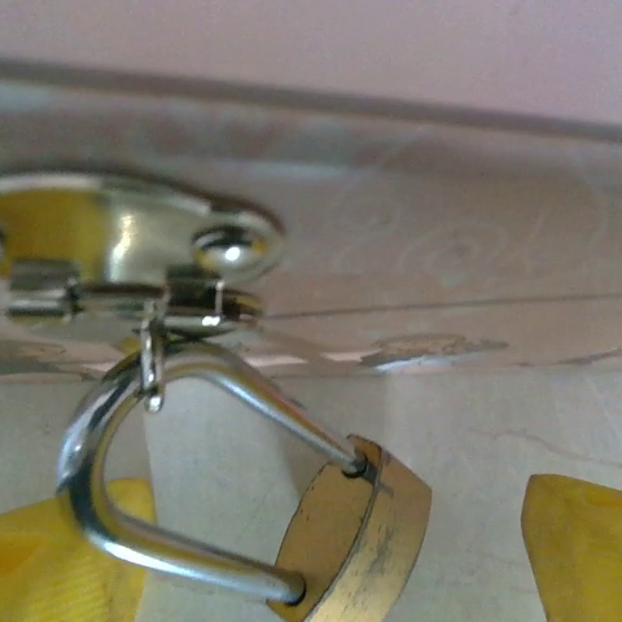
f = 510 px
fingertip aim correction toward the silver shackle at (95, 454): Left by 0.029m, up by 0.031m.
the metal hasp at (121, 246) height off gripper centerline, wrist view: Up by 0.058m.
fingertip distance (the padlock at (360, 544)): 0.014m.
gripper lateral delta to the metal hasp at (121, 246): Left by 0.019m.
